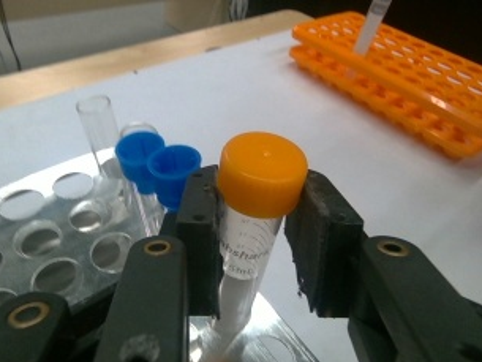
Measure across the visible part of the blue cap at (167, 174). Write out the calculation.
Real size ≈ 1.7 cm
Edge pixels: (157, 195), (182, 146)
Size in the image = √((182 − 157)² + (195 − 146)²) = 55 px
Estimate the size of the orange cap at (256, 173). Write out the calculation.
Real size ≈ 2.2 cm
Edge pixels: (220, 166), (302, 183)
Size in the image = √((302 − 220)² + (183 − 166)²) = 84 px
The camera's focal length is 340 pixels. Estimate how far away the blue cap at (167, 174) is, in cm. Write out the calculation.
Depth = focal length × real size ÷ size in the image = 340 × 1.7 ÷ 55 = 10.5 cm
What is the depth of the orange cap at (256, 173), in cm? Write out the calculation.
Depth = focal length × real size ÷ size in the image = 340 × 2.2 ÷ 84 = 8.9 cm
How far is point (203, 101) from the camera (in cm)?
36.1
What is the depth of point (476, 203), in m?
0.291
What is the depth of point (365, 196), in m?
0.284
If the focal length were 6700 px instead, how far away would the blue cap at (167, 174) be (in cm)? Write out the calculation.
Depth = focal length × real size ÷ size in the image = 6700 × 1.7 ÷ 55 = 207.1 cm
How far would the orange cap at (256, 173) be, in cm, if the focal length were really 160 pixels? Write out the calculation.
Depth = focal length × real size ÷ size in the image = 160 × 2.2 ÷ 84 = 4.2 cm
